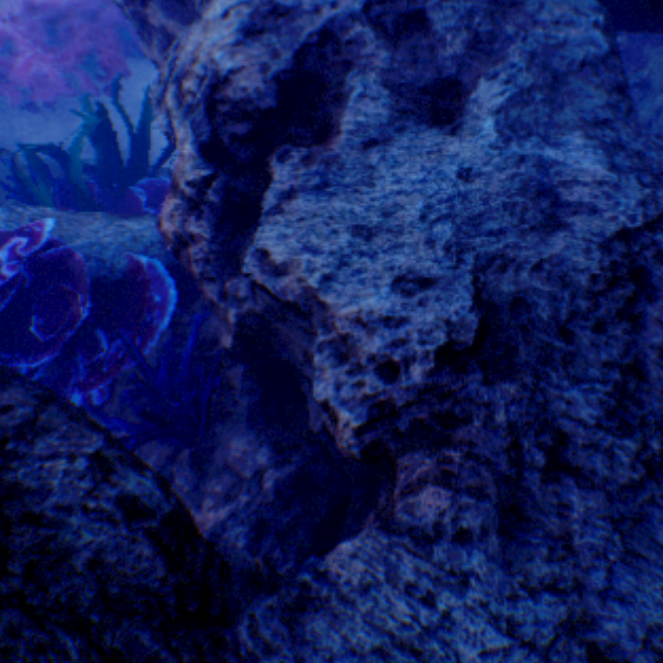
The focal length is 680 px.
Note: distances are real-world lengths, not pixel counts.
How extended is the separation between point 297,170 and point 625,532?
1.72 metres

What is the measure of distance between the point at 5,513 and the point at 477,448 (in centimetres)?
122

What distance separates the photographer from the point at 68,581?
5.83 ft

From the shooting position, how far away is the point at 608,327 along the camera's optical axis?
7.58ft

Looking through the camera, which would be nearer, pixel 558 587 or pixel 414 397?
pixel 558 587

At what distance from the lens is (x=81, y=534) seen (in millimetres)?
1841

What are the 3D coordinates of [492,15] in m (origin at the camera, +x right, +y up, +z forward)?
(0.72, 1.42, 2.79)

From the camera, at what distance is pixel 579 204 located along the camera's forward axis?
94.5 inches

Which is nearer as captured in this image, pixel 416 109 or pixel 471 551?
pixel 471 551

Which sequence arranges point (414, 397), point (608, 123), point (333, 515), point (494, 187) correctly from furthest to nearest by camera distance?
point (333, 515)
point (608, 123)
point (494, 187)
point (414, 397)

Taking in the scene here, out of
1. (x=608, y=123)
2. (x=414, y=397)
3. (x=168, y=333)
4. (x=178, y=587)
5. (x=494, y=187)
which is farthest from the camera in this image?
(x=168, y=333)

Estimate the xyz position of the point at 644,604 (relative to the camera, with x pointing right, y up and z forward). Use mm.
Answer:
(902, -765, 1965)

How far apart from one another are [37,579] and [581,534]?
1.40 metres

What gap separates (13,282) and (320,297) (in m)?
2.15

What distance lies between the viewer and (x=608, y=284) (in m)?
2.33

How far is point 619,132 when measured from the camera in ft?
8.57

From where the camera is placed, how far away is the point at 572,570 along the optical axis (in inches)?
78.3

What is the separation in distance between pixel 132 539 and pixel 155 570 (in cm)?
9

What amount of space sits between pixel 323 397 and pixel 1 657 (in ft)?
3.37

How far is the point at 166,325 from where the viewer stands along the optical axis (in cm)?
410

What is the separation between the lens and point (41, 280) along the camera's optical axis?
3.90 metres

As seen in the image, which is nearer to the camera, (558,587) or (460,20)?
(558,587)

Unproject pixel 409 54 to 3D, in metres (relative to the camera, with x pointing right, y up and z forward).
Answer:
(0.34, 1.21, 2.77)
